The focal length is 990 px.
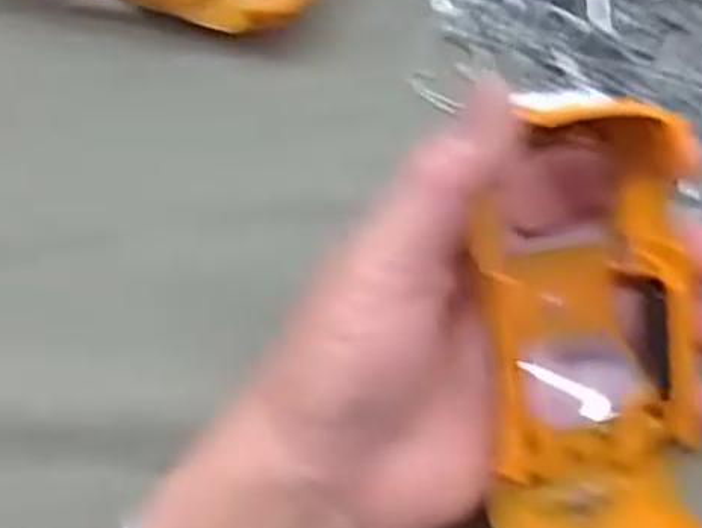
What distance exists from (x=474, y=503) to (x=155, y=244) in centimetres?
13.6

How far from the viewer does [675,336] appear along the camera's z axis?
25.8cm

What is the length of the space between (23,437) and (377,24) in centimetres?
17.0

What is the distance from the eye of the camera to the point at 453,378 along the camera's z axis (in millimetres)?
258

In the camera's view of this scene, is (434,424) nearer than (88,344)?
Yes

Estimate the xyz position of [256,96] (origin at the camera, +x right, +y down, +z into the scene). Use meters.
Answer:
(-0.031, -0.056, 0.332)

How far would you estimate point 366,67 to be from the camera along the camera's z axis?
12.74 inches

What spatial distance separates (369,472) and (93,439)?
0.105 meters

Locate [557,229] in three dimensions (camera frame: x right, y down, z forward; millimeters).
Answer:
(57, -10, 273)

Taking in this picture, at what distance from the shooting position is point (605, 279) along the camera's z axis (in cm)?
27.6

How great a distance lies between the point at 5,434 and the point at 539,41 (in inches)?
8.00

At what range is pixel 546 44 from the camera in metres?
0.304

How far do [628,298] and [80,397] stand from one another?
0.168 metres

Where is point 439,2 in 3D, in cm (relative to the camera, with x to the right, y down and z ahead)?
(2.9, -8.5, 31.9)

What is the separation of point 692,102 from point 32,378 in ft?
0.725

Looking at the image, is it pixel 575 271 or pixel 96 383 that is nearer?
pixel 575 271

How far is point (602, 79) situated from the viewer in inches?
11.75

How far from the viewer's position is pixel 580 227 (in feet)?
0.902

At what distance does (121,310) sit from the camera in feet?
1.059

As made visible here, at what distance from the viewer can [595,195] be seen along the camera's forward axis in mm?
268

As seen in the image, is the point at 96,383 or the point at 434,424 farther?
the point at 96,383
